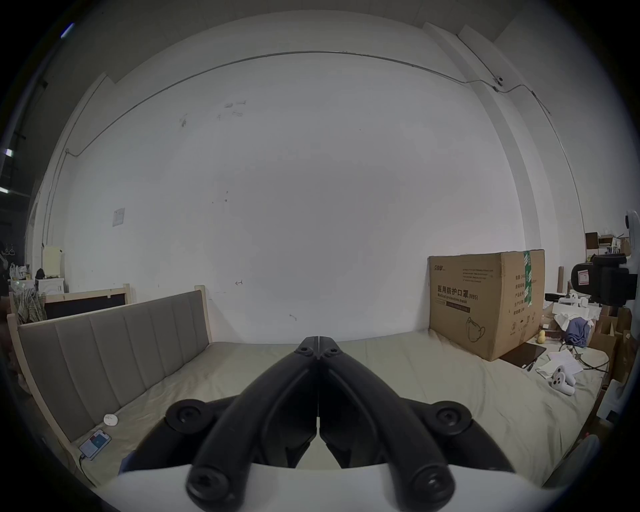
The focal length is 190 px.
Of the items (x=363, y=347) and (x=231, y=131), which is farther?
(x=231, y=131)

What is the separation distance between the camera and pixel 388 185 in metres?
1.174

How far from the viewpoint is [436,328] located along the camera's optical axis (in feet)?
3.460

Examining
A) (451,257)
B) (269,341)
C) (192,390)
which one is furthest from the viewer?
(269,341)

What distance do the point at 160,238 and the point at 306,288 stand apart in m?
1.203

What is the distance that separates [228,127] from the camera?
1166 millimetres

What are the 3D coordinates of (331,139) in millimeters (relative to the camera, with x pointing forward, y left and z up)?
(1179, -80, 830)

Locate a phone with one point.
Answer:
(94, 442)

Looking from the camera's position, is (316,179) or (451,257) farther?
(316,179)

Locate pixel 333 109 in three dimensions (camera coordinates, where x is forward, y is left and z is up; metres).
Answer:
(1.189, -0.102, 1.156)

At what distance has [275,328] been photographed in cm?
112.3

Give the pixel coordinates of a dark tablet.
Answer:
[523, 353]

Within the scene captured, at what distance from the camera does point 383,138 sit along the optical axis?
1185mm

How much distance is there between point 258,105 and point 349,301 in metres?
1.671

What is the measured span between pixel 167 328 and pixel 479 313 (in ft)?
4.930

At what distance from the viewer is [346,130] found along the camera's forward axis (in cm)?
118.4

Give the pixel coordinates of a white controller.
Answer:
(562, 378)

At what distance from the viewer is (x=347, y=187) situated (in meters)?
1.167

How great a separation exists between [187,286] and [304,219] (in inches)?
37.24

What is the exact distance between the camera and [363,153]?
117.9 centimetres
